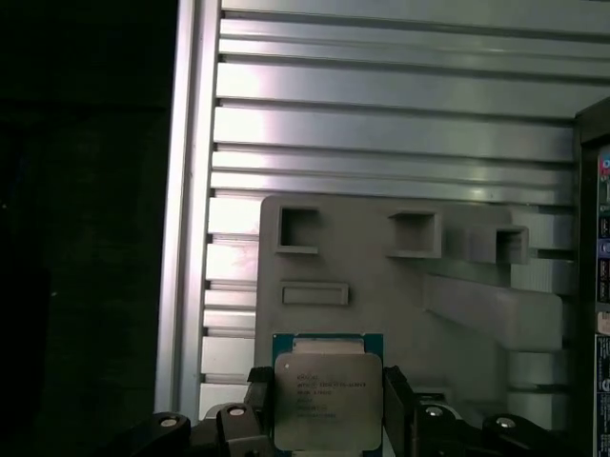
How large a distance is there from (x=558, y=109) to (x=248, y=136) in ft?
0.92

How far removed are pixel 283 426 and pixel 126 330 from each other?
1.13m

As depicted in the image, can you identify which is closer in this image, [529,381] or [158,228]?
[529,381]

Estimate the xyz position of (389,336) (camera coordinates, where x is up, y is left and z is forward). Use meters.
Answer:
(-0.089, -0.073, 0.321)

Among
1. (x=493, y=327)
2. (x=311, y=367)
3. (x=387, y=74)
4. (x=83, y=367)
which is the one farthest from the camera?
(x=83, y=367)

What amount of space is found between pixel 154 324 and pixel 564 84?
1120mm

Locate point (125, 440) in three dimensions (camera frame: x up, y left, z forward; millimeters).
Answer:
(-53, 45, 95)

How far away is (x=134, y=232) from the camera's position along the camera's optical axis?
1144 mm

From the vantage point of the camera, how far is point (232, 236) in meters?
0.33

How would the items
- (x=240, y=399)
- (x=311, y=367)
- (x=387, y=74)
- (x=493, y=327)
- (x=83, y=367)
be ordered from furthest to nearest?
(x=83, y=367) > (x=387, y=74) > (x=240, y=399) > (x=493, y=327) > (x=311, y=367)

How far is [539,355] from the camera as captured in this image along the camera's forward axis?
33.0 centimetres

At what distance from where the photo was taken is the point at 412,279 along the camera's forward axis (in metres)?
0.32

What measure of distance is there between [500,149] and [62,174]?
4.007 feet

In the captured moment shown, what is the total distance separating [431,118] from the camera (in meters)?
0.34

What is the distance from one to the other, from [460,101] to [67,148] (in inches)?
46.90

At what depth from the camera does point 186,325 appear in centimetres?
32.3

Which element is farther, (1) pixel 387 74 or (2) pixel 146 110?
(2) pixel 146 110

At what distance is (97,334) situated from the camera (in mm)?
1125

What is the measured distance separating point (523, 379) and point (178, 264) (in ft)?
1.04

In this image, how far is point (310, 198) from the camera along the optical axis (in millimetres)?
329

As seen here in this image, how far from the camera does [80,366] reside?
112.0cm

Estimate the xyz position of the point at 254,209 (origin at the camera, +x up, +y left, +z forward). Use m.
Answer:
(0.019, 0.042, 0.328)

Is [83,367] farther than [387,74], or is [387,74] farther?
[83,367]
